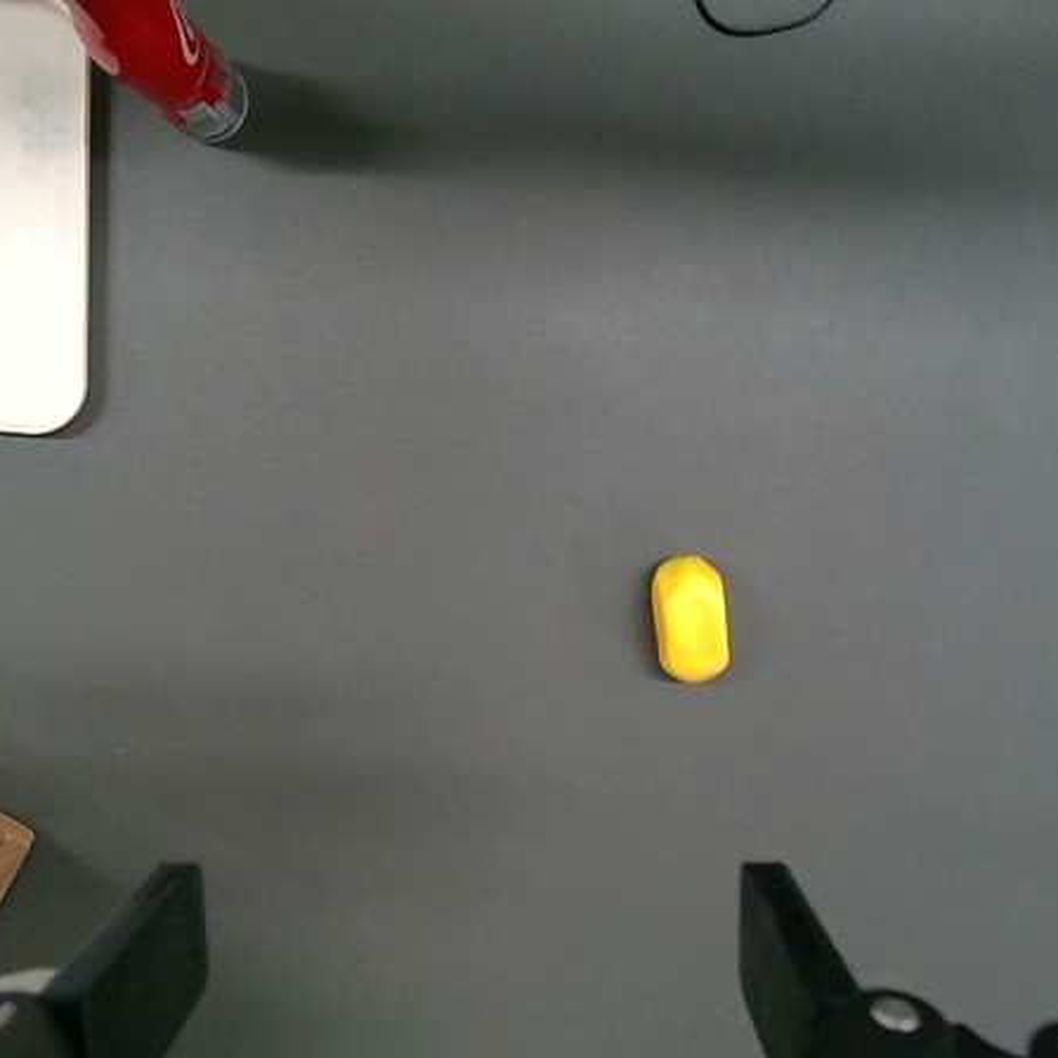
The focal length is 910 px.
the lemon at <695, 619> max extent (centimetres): 8
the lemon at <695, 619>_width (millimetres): 46
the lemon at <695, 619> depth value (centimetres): 56
